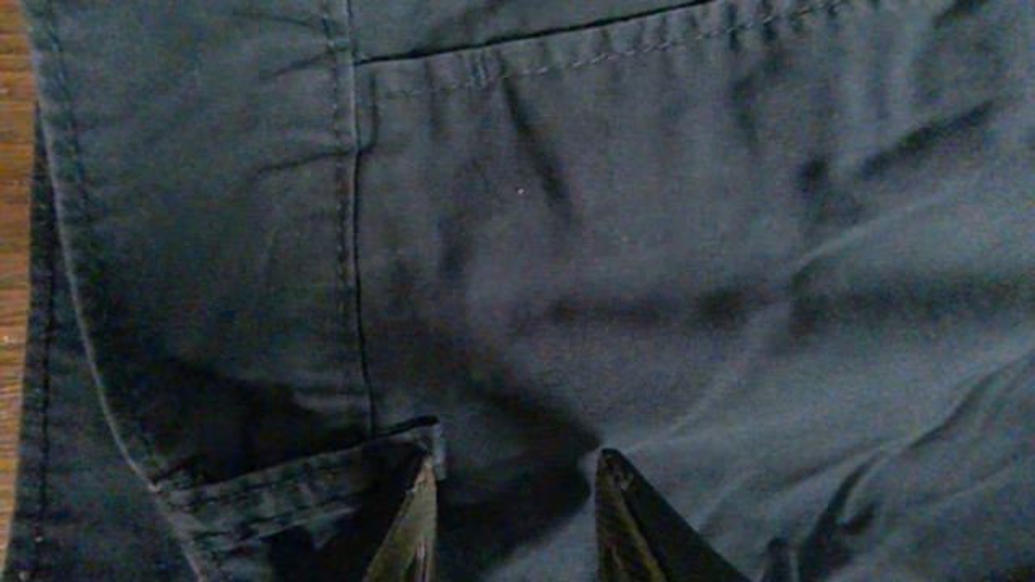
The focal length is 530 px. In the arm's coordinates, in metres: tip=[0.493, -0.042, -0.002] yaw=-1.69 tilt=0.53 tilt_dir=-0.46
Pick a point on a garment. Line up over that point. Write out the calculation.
Garment: pixel (502, 236)
Going straight down, the gripper lands at: (509, 468)
Gap right in the image: about -0.002 m
Gap up in the image: about 0.044 m
Image right, in the arm's axes = (cos(yaw), sin(yaw)) = (cos(-1.69), sin(-1.69)) = (-0.119, -0.993)
Image up, in the arm's axes = (-sin(yaw), cos(yaw)) = (0.993, -0.119)
Move = gap right * image right + gap up * image up = -0.002 * (-0.119, -0.993) + 0.044 * (0.993, -0.119) = (0.044, -0.003) m
New position = tip + move = (0.493, -0.042) + (0.044, -0.003) = (0.537, -0.045) m
Distance to move = sqrt(0.044^2 + (-0.003)^2) = 0.044 m
Lined up before the move (within 0.02 m)? 0.044 >= 0.02, so no
